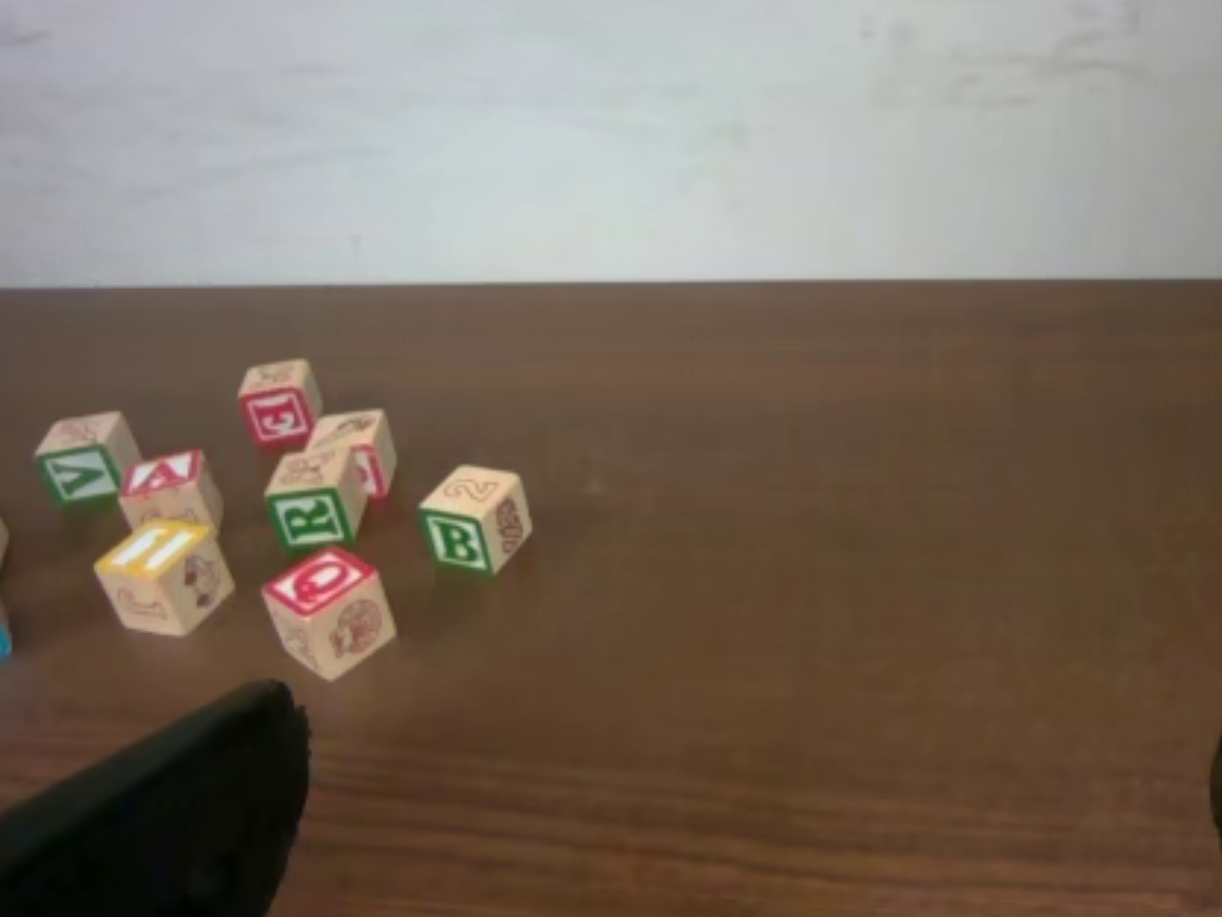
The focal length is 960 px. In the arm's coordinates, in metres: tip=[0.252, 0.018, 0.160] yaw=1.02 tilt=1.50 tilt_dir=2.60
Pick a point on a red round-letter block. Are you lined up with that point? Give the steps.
Red round-letter block: pixel (330, 612)
Where the gripper would land if it went straight down: below the image
Error right in the image ≈ -0.157 m
Error up in the image ≈ 0.182 m
Image right, in the arm's axes = (cos(yaw), sin(yaw)) = (cos(1.02), sin(1.02)) = (0.523, 0.852)
Image up, in the arm's axes = (-sin(yaw), cos(yaw)) = (-0.852, 0.523)
Move = error right × image right + error up × image up = -0.157 × (0.523, 0.852) + 0.182 × (-0.852, 0.523) = (-0.237, -0.039) m
Goal = tip + move = (0.252, 0.018) + (-0.237, -0.039) = (0.015, -0.021) m
Distance to move = √((-0.237)² + (-0.039)²) = 0.240 m
Lined up (within 0.02 m)? 0.240 ≥ 0.02, so no
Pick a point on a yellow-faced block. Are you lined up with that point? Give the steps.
Yellow-faced block: pixel (163, 574)
Where the gripper would land if it went straight down: below the image
Error right in the image ≈ -0.228 m
Error up in the image ≈ 0.203 m
Image right, in the arm's axes = (cos(yaw), sin(yaw)) = (cos(1.02), sin(1.02)) = (0.523, 0.852)
Image up, in the arm's axes = (-sin(yaw), cos(yaw)) = (-0.852, 0.523)
Move = error right × image right + error up × image up = -0.228 × (0.523, 0.852) + 0.203 × (-0.852, 0.523) = (-0.292, -0.088) m
Goal = tip + move = (0.252, 0.018) + (-0.292, -0.088) = (-0.040, -0.070) m
Distance to move = √((-0.292)² + (-0.088)²) = 0.305 m
Lined up (within 0.02 m)? 0.305 ≥ 0.02, so no
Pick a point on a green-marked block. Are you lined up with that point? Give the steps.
Green-marked block: pixel (468, 533)
Where the gripper would land if it went straight down: below the image
Error right in the image ≈ -0.123 m
Error up in the image ≈ 0.232 m
Image right, in the arm's axes = (cos(yaw), sin(yaw)) = (cos(1.02), sin(1.02)) = (0.523, 0.852)
Image up, in the arm's axes = (-sin(yaw), cos(yaw)) = (-0.852, 0.523)
Move = error right × image right + error up × image up = -0.123 × (0.523, 0.852) + 0.232 × (-0.852, 0.523) = (-0.262, 0.017) m
Goal = tip + move = (0.252, 0.018) + (-0.262, 0.017) = (-0.010, 0.035) m
Distance to move = √((-0.262)² + 0.017²) = 0.263 m
Lined up (within 0.02 m)? 0.263 ≥ 0.02, so no
